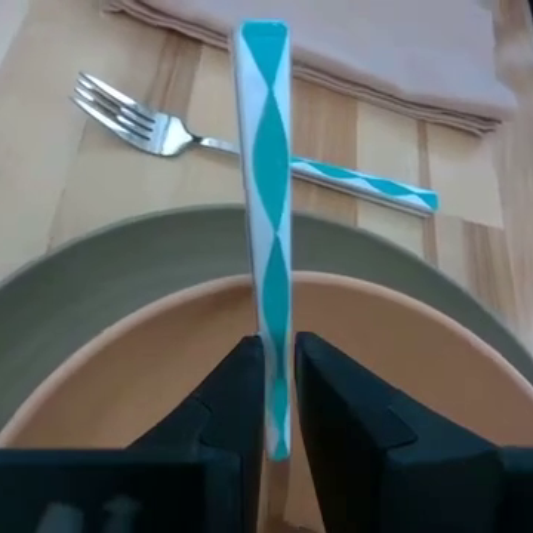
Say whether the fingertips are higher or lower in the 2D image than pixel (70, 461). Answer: Higher
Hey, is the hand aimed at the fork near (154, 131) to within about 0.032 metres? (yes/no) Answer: No
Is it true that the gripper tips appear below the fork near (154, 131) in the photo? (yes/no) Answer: Yes
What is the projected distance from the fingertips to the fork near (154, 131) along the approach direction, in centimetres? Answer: Approx. 13.5 centimetres
